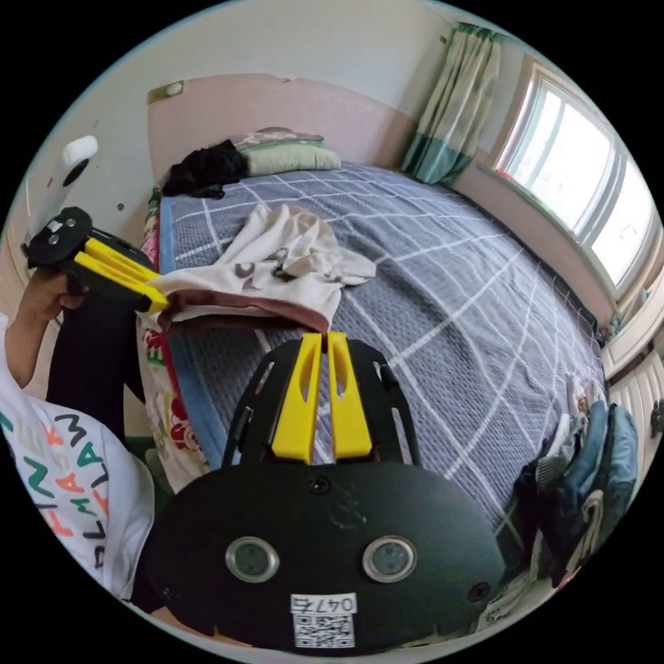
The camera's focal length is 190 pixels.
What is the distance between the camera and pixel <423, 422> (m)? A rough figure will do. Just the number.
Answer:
0.21
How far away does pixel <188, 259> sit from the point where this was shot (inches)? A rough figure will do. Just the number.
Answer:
10
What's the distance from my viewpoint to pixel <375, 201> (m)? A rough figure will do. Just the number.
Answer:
0.55
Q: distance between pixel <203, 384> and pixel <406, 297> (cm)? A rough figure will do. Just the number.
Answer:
32
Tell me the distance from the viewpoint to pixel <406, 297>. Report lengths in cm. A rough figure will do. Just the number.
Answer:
32
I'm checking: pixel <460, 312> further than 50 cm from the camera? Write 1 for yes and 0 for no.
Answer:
0
